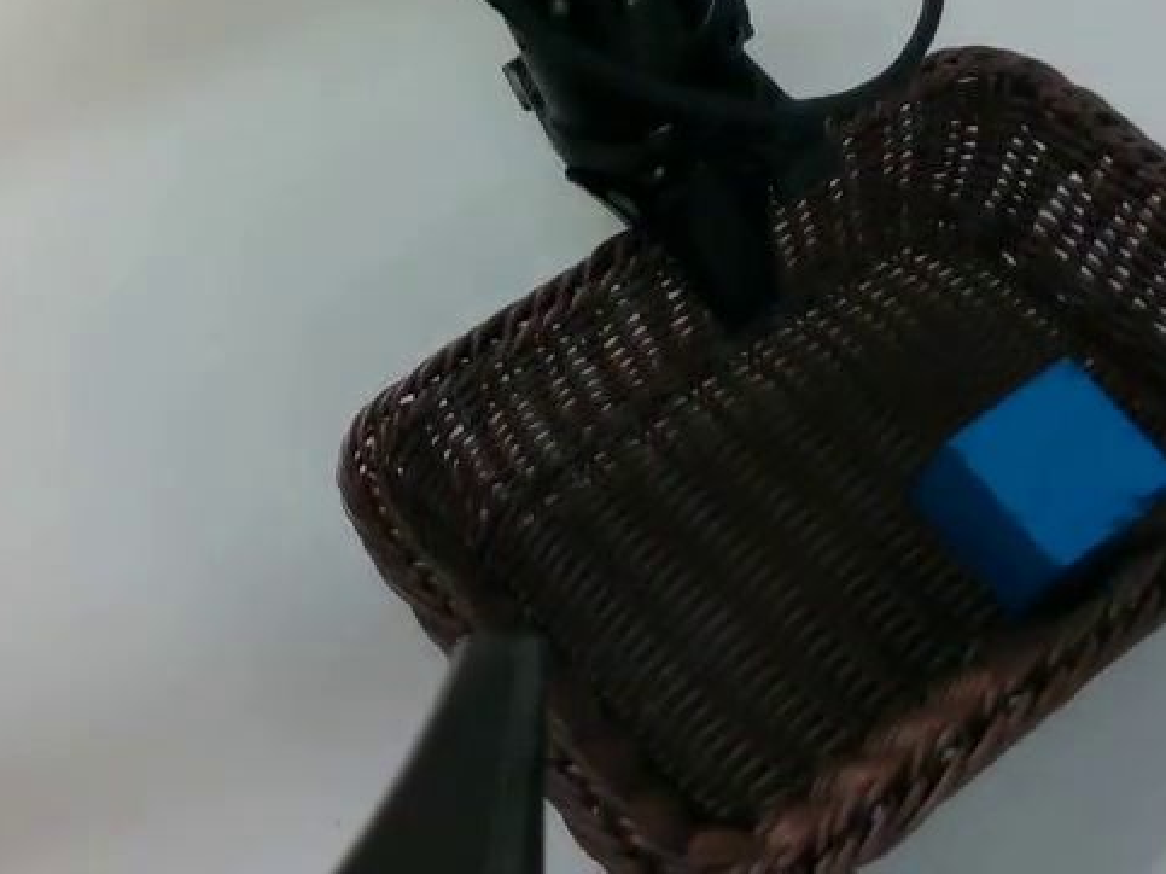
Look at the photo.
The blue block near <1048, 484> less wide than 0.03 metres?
no

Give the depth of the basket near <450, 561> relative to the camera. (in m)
The depth is 0.445 metres.

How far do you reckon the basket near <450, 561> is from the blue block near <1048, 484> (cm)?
It's about 18.2 centimetres.

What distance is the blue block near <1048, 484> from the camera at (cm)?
Roughly 44.6 centimetres.

